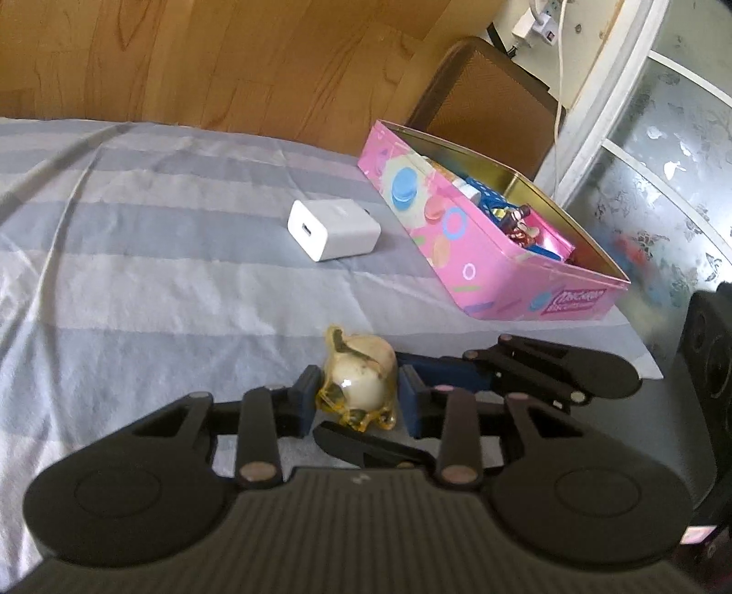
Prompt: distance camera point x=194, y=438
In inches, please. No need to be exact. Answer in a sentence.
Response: In camera coordinates, point x=194, y=438 has a depth of 3 inches.

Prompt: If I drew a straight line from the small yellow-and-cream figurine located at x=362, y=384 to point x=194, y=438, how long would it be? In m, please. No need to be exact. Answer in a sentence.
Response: Taking depth into account, the small yellow-and-cream figurine located at x=362, y=384 and point x=194, y=438 are 0.07 metres apart.

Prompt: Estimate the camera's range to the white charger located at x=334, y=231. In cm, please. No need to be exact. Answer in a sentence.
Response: In this image, the depth of the white charger located at x=334, y=231 is roughly 23 centimetres.

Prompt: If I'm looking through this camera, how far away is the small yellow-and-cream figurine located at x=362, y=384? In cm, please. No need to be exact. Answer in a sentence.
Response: Looking through the camera, the small yellow-and-cream figurine located at x=362, y=384 is about 13 centimetres away.

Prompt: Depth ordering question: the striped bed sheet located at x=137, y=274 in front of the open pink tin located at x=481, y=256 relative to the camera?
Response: yep

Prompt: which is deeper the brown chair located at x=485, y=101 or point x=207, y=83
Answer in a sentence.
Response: From the camera's viewpoint, the farther of the brown chair located at x=485, y=101 and point x=207, y=83 is the brown chair located at x=485, y=101.

